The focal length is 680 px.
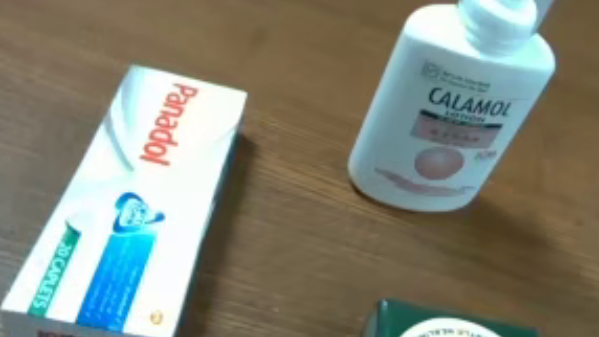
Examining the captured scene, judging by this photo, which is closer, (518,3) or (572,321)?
(518,3)

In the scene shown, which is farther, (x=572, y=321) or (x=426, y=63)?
(x=572, y=321)

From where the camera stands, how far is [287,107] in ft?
1.113

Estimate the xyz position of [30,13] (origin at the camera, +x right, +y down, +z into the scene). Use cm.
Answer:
(-12.6, -7.4, 34.5)

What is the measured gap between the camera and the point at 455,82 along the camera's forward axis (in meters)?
0.248

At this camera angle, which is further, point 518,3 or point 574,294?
point 574,294

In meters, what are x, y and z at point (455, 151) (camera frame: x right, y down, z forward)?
(0.065, -0.007, 0.275)

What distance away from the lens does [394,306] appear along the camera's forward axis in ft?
0.804

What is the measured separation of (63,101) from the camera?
313 millimetres

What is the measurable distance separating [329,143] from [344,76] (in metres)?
0.053

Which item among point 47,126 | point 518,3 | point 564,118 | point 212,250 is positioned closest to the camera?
point 518,3

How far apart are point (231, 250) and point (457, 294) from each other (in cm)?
9.5

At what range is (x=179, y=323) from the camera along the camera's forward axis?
0.230 m

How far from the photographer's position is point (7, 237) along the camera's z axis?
0.868ft

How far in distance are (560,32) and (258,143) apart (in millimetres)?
247

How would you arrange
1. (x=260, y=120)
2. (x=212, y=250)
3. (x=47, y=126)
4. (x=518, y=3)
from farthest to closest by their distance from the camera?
(x=260, y=120) > (x=47, y=126) > (x=212, y=250) > (x=518, y=3)

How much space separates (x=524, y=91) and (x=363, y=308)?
10.6 cm

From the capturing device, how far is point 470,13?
0.775 feet

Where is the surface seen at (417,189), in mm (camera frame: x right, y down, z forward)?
(52, 9, 294)

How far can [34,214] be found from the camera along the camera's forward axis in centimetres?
27.3

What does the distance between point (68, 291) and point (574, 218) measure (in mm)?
232

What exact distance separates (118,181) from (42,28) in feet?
0.403

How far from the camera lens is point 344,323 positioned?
266 millimetres
